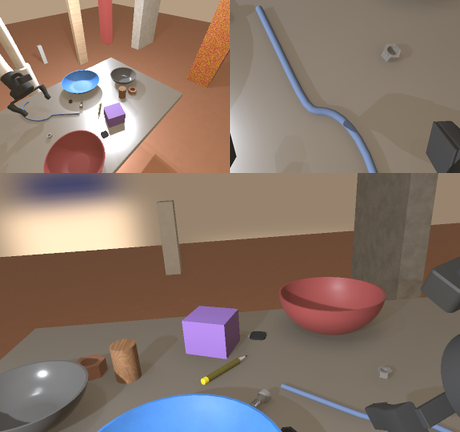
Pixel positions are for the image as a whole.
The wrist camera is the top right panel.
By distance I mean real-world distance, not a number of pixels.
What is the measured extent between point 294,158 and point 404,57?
0.464ft

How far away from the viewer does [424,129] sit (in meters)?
0.182

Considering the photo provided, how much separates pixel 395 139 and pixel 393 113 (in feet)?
0.076

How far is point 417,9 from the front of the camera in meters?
0.247

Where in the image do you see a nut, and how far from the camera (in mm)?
(392, 50), 209 mm

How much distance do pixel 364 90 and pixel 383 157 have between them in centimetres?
5.8

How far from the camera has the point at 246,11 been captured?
20.2 cm

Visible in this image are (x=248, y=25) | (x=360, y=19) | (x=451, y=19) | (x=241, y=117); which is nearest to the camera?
(x=241, y=117)

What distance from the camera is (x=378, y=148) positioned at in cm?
16.7

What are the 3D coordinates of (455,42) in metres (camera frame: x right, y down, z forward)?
(0.124, -0.049, 0.235)

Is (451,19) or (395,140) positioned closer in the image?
(395,140)

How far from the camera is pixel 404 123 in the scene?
181 mm

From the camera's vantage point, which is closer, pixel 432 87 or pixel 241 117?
pixel 241 117

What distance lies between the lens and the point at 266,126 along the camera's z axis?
159 millimetres

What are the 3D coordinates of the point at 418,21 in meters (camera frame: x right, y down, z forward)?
(0.085, -0.074, 0.239)

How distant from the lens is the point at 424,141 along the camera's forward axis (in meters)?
0.177

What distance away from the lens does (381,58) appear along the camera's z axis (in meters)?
0.207
